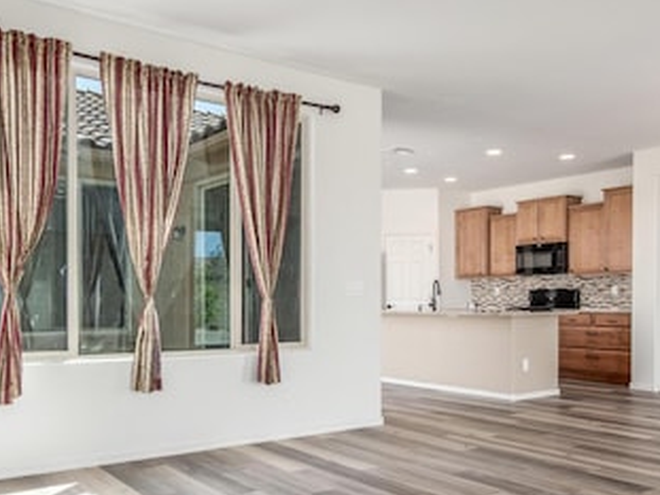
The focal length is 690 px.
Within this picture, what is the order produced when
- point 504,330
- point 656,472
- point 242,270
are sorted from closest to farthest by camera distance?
1. point 656,472
2. point 242,270
3. point 504,330

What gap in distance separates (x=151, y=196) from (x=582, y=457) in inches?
131

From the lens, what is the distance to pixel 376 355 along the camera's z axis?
5.69 meters

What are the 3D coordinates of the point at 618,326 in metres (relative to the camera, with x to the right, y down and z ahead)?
(3.53, 0.99, 8.64)

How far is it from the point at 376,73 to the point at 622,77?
1954mm

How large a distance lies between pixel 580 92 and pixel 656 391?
386 centimetres

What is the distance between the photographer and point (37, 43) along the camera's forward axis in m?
4.04

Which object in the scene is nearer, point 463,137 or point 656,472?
point 656,472

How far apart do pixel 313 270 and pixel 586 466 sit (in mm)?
2351

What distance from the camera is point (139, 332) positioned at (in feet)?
14.3

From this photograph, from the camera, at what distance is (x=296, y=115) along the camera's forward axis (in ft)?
17.3

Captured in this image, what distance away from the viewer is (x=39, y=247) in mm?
4083

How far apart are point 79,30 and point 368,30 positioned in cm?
184

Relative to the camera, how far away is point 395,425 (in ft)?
18.6

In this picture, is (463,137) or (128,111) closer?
(128,111)

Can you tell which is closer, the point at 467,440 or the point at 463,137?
the point at 467,440

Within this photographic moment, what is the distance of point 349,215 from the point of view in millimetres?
5631

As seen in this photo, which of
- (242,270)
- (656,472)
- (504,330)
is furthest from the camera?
(504,330)

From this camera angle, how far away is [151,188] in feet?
14.6

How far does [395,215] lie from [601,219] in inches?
124

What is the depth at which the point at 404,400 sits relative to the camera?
714cm

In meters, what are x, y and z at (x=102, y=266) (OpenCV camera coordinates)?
(-1.46, 0.13, 4.36)

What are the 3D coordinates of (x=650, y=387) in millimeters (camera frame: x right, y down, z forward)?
(3749, 1662, 8206)
